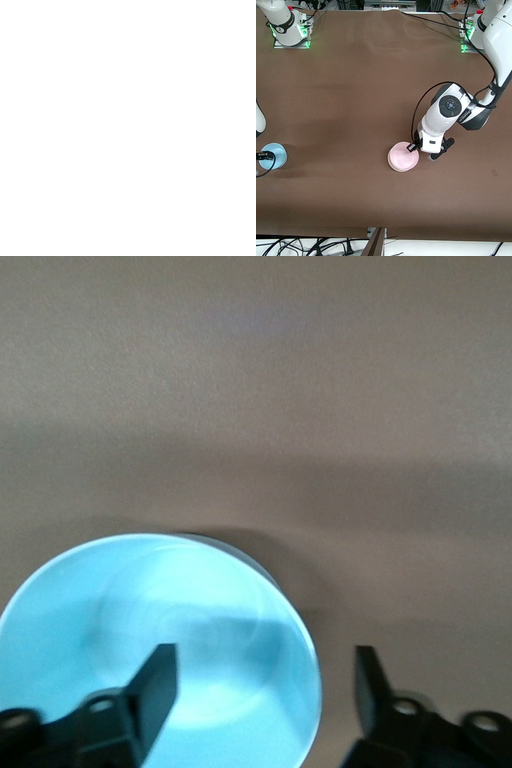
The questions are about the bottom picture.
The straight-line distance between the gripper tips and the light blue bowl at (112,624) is 2.9 in.
